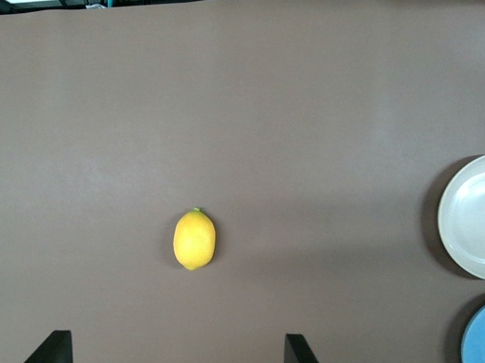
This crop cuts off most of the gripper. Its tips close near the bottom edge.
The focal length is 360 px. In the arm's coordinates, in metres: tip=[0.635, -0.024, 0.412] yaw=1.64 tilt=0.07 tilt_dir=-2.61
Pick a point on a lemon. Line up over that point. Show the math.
Lemon: pixel (193, 244)
Spot straight below the gripper: (202, 252)
Gap right in the image ≈ -0.013 m
Gap up in the image ≈ 0.012 m
Image right, in the arm's axes = (cos(yaw), sin(yaw)) = (cos(1.64), sin(1.64)) = (-0.069, 0.998)
Image up, in the arm's axes = (-sin(yaw), cos(yaw)) = (-0.998, -0.069)
Move = gap right × image right + gap up × image up = -0.013 × (-0.069, 0.998) + 0.012 × (-0.998, -0.069) = (-0.011, -0.014) m
Goal = tip + move = (0.635, -0.024) + (-0.011, -0.014) = (0.624, -0.038) m
Length of the move = √((-0.011)² + (-0.014)²) = 0.018 m
Lined up to begin with (within 0.02 m)? 0.018 < 0.02, so yes
